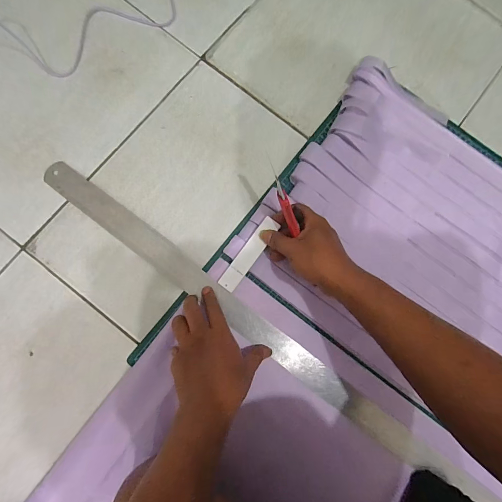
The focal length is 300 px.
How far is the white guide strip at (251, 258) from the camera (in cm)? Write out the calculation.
Edge pixels: (274, 220), (224, 288)
Physical size ≈ 11.8 cm
Apparent size = sqrt((274 - 224)^2 + (288 - 220)^2) = 84 px
Distance from the camera = focal length * physical size / apparent size = 300 * 11.8 / 84 = 42.1 cm
